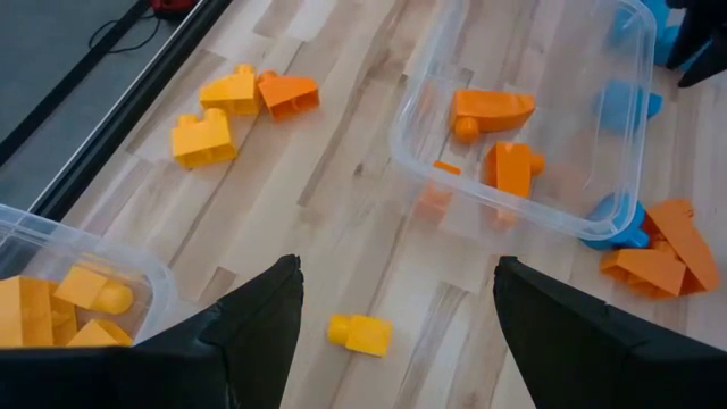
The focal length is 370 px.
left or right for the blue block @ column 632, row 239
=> right
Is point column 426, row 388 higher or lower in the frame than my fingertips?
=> lower
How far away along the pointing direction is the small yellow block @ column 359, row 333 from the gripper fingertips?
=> 18.2 cm
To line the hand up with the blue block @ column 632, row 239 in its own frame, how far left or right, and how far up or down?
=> right by 26.6 cm, down by 10.5 cm
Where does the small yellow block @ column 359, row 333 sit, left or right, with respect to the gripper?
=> left
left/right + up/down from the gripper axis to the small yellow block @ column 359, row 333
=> left by 1.7 cm, down by 16.9 cm
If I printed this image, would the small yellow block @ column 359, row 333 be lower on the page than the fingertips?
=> yes
